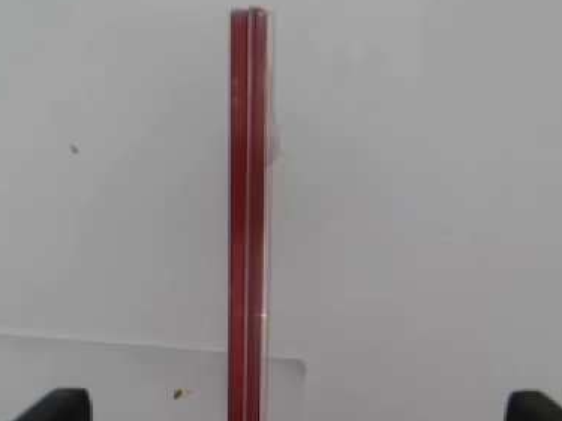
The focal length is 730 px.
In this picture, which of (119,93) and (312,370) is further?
(312,370)

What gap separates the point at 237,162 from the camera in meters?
0.220

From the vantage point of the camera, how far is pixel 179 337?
0.230 m

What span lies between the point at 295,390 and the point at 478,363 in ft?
0.200

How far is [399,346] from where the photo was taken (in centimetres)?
23.5

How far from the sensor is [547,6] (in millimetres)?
215

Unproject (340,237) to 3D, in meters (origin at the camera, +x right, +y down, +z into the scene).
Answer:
(0.019, 0.008, 0.227)

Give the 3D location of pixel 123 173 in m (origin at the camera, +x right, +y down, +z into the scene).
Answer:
(-0.047, -0.011, 0.219)

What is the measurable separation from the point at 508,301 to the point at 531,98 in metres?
0.065

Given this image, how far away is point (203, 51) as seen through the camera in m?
0.213

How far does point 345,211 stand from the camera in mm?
225

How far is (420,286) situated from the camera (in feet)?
0.758

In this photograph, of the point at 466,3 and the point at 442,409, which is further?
the point at 442,409

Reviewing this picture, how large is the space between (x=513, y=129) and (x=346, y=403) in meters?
0.102

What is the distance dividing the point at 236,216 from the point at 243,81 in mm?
40

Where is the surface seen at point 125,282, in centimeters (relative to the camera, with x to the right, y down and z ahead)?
(-4.8, 2.2, 22.6)

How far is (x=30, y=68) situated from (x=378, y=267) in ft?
0.387

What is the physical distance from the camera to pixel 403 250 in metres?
0.228

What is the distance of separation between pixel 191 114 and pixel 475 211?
9.2 cm

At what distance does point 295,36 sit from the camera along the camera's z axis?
0.701 feet
